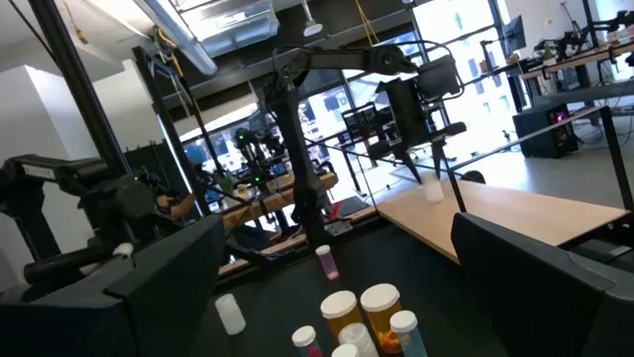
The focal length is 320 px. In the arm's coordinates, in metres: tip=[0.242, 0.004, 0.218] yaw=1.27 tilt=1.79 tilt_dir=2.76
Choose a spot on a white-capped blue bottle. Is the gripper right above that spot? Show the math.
White-capped blue bottle: at (403, 322)
Going straight down, the gripper lands: below the image
Error right in the image ≈ 0.021 m
Error up in the image ≈ 0.191 m
Image right, in the arm's axes = (cos(yaw), sin(yaw)) = (cos(1.27), sin(1.27)) = (0.296, 0.955)
Image up, in the arm's axes = (-sin(yaw), cos(yaw)) = (-0.955, 0.296)
Move = error right * image right + error up * image up = 0.021 * (0.296, 0.955) + 0.191 * (-0.955, 0.296) = (-0.176, 0.077) m
New position = tip + move = (0.242, 0.004) + (-0.176, 0.077) = (0.066, 0.081) m
Length of the move = sqrt((-0.176)^2 + 0.077^2) = 0.192 m
Lined up (within 0.02 m)? 0.192 >= 0.02, so no
